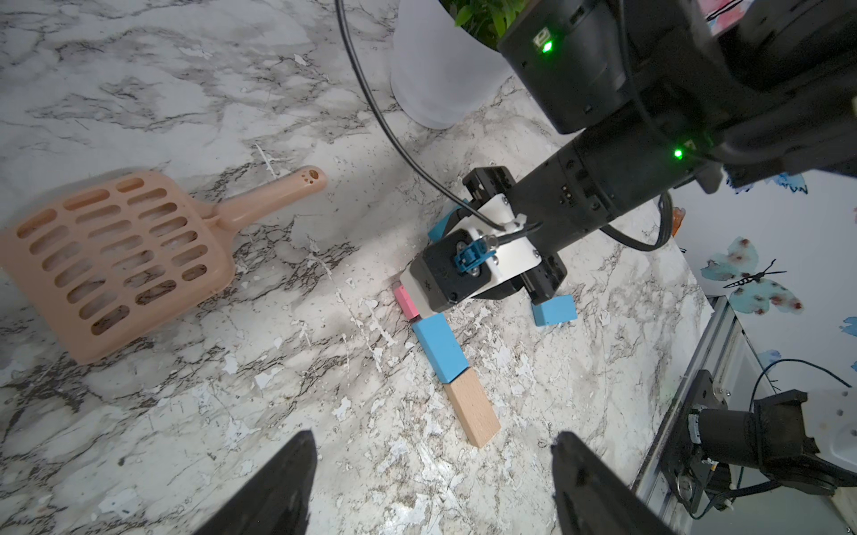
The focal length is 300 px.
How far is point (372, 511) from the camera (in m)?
0.23
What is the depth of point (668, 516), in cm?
36.8
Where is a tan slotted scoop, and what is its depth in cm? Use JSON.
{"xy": [120, 257], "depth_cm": 18.1}
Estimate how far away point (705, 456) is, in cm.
39.9
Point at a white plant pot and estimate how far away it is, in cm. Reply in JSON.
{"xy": [447, 73], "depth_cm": 27.1}
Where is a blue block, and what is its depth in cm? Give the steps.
Pixel: (442, 348)
Opposite edges: (426, 356), (456, 340)
Size in pixels = √((456 - 426)² + (356 - 340)²) = 34 px
Physical size ≈ 3.1 cm
Depth = focal length × physical size / size in pixels = 300 × 3.1 / 34 = 27.4 cm
